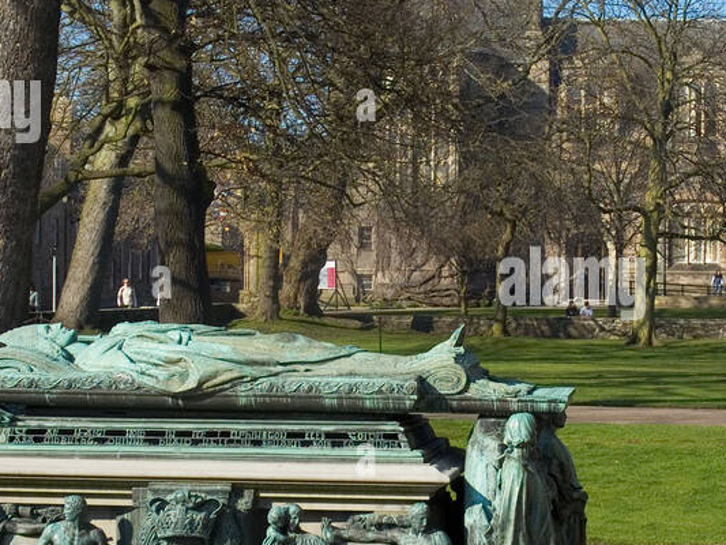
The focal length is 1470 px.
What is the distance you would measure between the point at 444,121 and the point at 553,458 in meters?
12.6

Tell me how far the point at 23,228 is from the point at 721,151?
30.9 metres

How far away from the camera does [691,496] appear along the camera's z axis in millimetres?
12507

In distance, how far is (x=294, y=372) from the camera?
6496 mm

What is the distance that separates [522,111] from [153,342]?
1375 inches

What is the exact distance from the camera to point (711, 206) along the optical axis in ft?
143

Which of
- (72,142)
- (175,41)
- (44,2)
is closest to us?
(44,2)

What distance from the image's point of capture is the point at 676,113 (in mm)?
40726

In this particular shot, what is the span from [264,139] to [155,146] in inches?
76.6

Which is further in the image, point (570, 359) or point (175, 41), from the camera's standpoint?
point (570, 359)

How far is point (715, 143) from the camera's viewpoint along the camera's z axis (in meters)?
40.9

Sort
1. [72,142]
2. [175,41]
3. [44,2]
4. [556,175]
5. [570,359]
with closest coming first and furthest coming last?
[44,2], [175,41], [72,142], [570,359], [556,175]

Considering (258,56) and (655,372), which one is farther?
(655,372)

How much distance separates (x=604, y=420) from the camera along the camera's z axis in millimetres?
18754

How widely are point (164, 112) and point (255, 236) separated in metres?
23.5

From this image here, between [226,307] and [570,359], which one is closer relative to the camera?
[570,359]

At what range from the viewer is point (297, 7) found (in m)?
16.2

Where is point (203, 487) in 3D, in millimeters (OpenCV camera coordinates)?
(-689, 940, 6531)

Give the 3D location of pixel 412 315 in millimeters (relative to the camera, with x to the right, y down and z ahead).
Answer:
(1474, 1284, 44071)

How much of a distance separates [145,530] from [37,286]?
55819 millimetres

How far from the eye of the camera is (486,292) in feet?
210

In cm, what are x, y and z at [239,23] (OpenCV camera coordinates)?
(-153, -314, 1915)

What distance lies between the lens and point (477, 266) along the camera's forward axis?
50371 mm
